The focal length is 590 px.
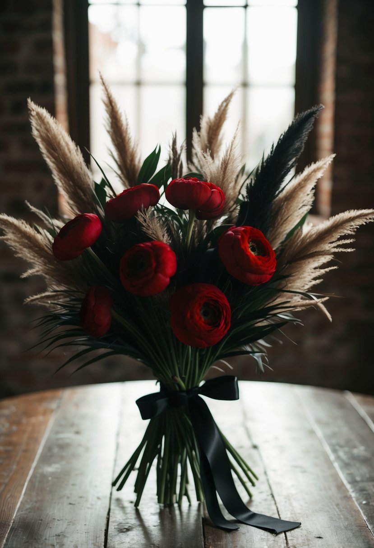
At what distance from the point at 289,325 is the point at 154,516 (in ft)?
6.63

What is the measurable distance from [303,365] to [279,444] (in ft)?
6.01

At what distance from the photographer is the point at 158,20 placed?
3.22 meters

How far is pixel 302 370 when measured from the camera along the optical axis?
3215 millimetres

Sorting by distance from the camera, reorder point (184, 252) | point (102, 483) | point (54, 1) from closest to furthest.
point (184, 252)
point (102, 483)
point (54, 1)

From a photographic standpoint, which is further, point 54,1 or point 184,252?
point 54,1

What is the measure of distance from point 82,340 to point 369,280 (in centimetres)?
239

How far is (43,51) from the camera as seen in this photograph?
302 cm

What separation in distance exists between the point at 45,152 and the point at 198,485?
0.70 meters

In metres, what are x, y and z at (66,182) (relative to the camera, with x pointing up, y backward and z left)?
(0.17, -1.08, 0.22)

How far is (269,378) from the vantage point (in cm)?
324

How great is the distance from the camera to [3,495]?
1169 mm

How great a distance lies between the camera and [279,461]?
1335 millimetres

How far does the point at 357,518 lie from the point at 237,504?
8.8 inches

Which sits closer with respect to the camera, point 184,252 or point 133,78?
point 184,252

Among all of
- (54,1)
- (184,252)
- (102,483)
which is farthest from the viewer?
(54,1)

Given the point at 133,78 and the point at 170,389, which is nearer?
the point at 170,389

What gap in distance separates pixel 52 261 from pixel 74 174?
16 cm

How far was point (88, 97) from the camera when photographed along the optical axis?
329cm

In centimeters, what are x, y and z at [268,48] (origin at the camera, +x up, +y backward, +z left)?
(124, -326, -45)

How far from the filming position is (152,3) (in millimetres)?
3201

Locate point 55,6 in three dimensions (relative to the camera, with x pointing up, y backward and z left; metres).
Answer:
(1.36, -3.01, 0.67)

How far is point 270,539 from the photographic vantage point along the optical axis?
103cm
